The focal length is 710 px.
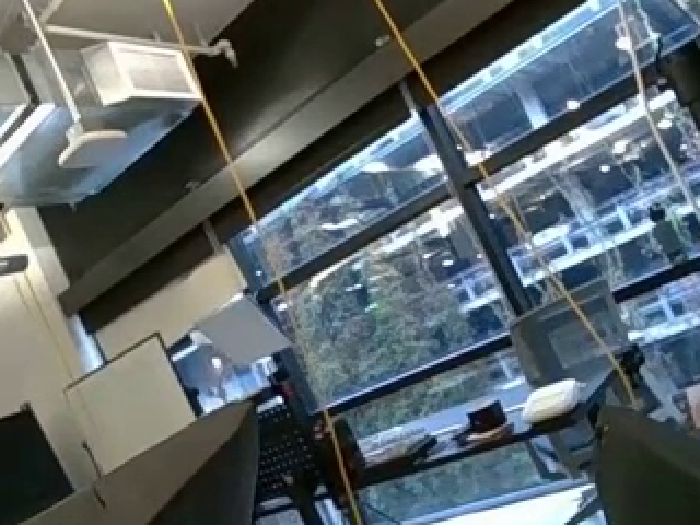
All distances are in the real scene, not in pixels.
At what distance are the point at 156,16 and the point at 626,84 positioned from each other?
210.2 cm

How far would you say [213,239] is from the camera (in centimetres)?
388.3

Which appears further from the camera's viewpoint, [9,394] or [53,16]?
[9,394]

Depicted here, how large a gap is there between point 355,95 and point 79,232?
1.955m

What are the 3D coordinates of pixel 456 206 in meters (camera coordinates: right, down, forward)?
(0.487, -0.251, 3.303)

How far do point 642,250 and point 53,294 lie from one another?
3286mm

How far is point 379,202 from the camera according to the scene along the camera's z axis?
3.470 m

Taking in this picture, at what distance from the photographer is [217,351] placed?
3.513 metres

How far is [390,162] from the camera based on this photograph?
342.7 cm

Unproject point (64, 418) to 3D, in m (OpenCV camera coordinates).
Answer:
(-1.660, 0.910, 4.027)

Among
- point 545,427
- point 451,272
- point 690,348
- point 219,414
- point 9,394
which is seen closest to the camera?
point 219,414

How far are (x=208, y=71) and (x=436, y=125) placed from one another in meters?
1.229

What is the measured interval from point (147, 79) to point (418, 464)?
6.934 feet

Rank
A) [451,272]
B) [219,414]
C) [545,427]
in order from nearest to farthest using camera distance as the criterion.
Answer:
[219,414], [545,427], [451,272]

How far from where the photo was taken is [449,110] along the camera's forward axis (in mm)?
3266

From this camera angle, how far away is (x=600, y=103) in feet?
9.787

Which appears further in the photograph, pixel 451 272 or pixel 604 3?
pixel 451 272

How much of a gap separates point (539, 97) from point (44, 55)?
2092 mm

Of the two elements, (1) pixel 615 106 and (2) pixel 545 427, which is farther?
(1) pixel 615 106

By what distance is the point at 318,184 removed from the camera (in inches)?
141.95

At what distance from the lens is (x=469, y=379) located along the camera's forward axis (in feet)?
10.974

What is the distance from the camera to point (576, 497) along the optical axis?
3.147 meters

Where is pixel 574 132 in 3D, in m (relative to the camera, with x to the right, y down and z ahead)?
(0.943, -0.543, 3.039)
